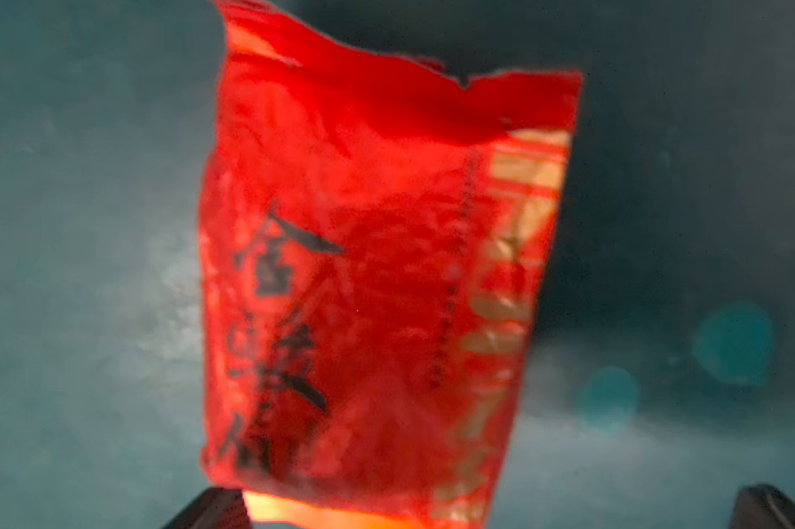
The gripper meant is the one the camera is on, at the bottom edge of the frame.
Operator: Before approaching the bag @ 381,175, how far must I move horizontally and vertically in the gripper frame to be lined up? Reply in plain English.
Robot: To center the bag @ 381,175 on the tool axis, the gripper moves 1.4 centimeters to the left and 5.7 centimeters up.
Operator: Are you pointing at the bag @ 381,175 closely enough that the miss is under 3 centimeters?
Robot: No
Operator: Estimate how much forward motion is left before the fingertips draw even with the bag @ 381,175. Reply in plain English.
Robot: For the fingertips to be even with the bag @ 381,175, the arm must advance 1 centimeter.
